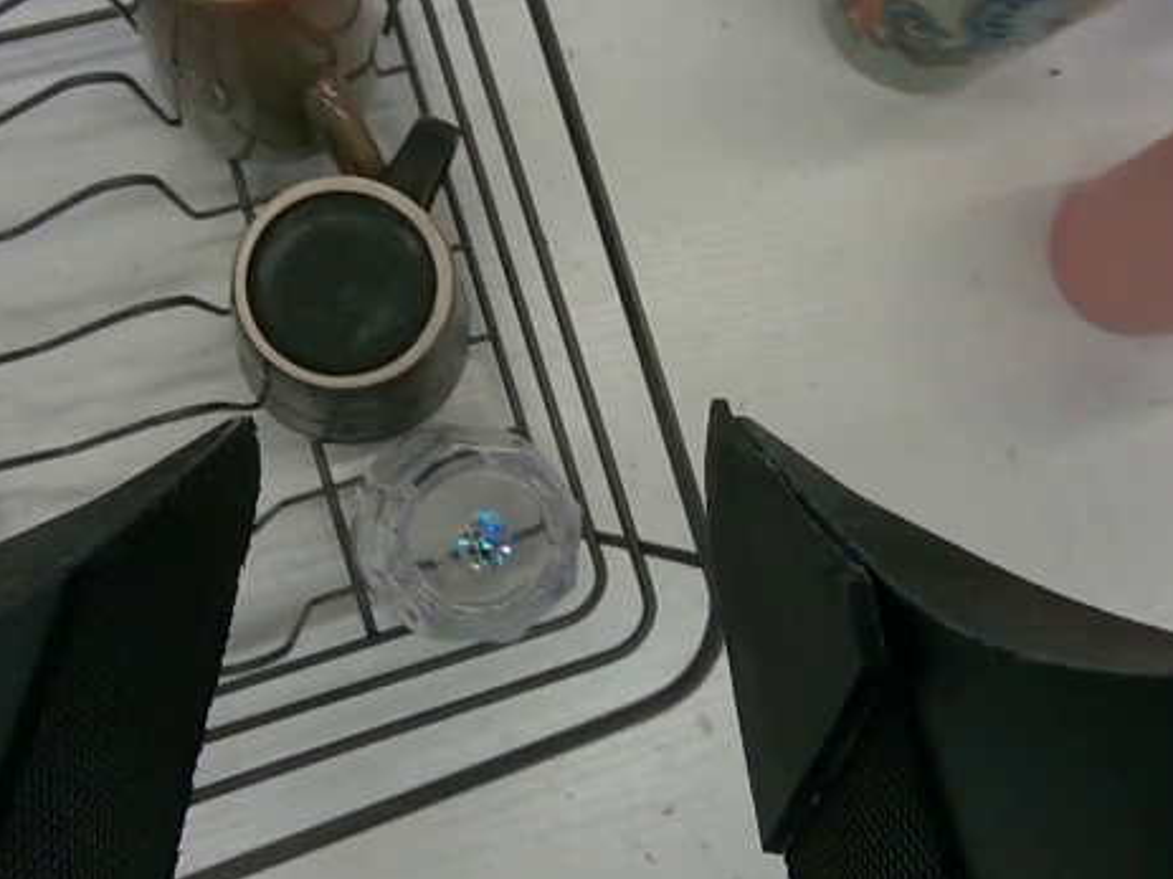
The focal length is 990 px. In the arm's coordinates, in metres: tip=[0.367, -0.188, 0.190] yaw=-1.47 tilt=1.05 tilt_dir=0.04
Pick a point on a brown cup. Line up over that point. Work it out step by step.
Brown cup: pixel (257, 18)
Where the gripper would land: (452, 508)
Offset right in the picture ≈ -0.048 m
Offset up in the picture ≈ 0.110 m
Picture right, in the arm's axes = (cos(yaw), sin(yaw)) = (cos(-1.47), sin(-1.47)) = (0.101, -0.995)
Picture up, in the arm's axes = (-sin(yaw), cos(yaw)) = (0.995, 0.101)
Move = offset right × picture right + offset up × picture up = -0.048 × (0.101, -0.995) + 0.110 × (0.995, 0.101) = (0.105, 0.059) m
Target = tip + move = (0.367, -0.188) + (0.105, 0.059) = (0.472, -0.129) m
Distance to move = √(0.105² + 0.059²) = 0.120 m
Lined up before the move (within 0.02 m)? 0.120 ≥ 0.02, so no
